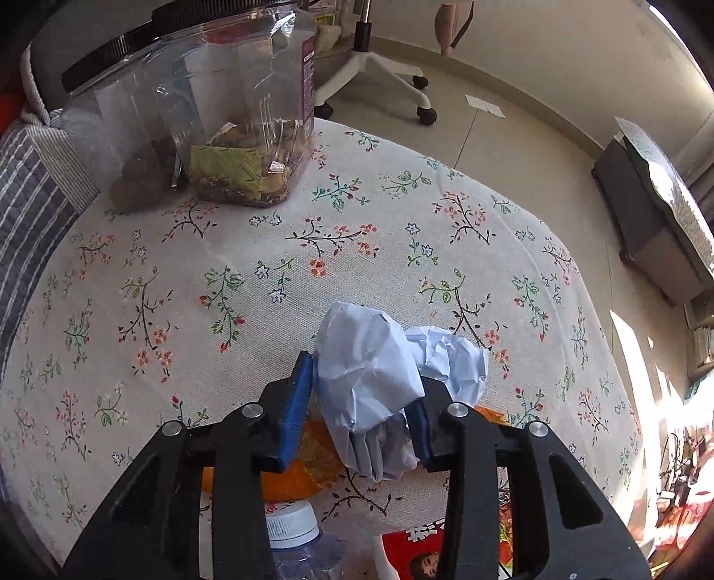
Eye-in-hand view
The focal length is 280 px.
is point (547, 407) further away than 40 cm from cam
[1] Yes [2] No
2
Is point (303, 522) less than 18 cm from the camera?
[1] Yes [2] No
1
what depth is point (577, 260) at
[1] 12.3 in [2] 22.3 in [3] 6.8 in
2
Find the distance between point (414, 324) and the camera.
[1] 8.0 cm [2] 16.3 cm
2
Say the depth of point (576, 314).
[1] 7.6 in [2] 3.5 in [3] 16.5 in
1
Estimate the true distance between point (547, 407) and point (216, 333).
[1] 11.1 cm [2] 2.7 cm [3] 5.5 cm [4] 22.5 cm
4
